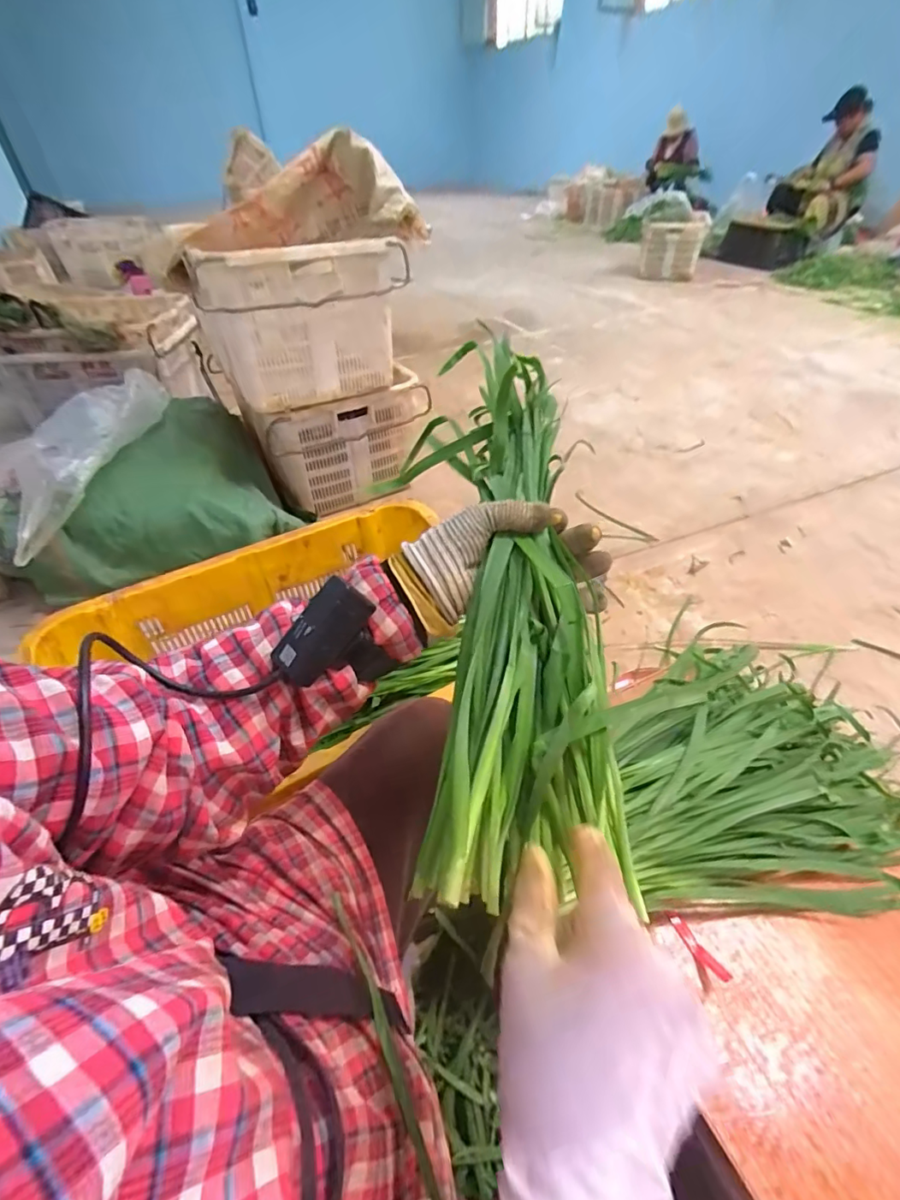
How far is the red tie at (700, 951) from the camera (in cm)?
49.4
